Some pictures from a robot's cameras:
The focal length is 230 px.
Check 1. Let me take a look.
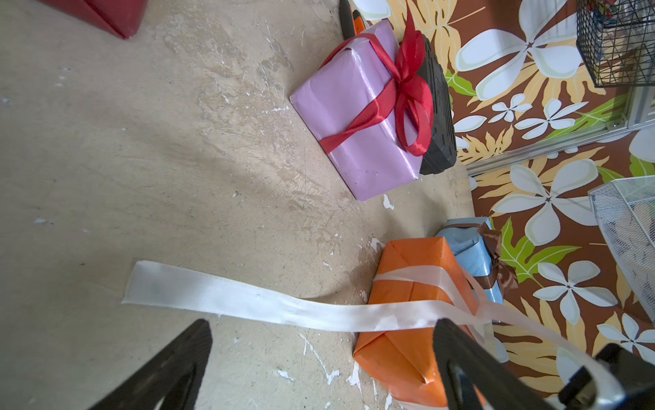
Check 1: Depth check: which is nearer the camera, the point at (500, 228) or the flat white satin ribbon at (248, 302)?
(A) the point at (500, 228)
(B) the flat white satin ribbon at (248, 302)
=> (B) the flat white satin ribbon at (248, 302)
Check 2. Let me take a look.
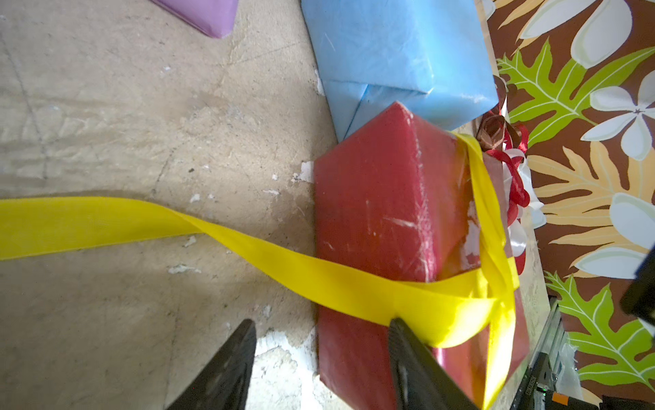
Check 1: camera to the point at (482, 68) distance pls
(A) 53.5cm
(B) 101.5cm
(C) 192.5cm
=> (A) 53.5cm
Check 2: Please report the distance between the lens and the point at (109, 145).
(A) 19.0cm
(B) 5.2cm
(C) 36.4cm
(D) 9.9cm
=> (D) 9.9cm
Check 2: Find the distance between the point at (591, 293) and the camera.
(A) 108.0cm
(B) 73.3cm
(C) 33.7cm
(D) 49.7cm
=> (D) 49.7cm
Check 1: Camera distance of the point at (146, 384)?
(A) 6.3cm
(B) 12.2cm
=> (A) 6.3cm
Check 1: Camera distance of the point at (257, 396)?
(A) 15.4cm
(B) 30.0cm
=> (A) 15.4cm
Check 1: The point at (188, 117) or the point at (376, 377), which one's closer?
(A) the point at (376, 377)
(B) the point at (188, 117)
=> (B) the point at (188, 117)
